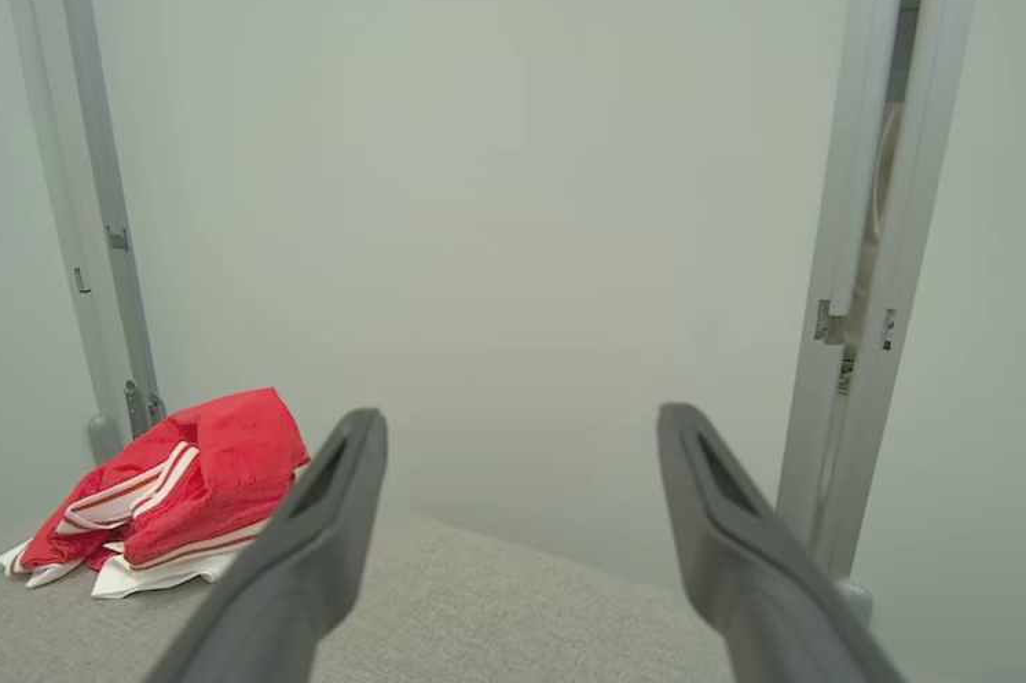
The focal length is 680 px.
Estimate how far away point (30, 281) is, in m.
0.895
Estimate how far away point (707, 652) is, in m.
0.368
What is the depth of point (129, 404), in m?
1.066
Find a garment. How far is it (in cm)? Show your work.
Pixel: (201, 476)
Edges: (4, 565), (298, 431)
Size in pixels = √((298 - 4)² + (565 - 431)²) = 323 px
Real size ≈ 20.9 cm
Depth = focal length × real size / size in pixels = 680 × 20.9 / 323 = 44.0 cm
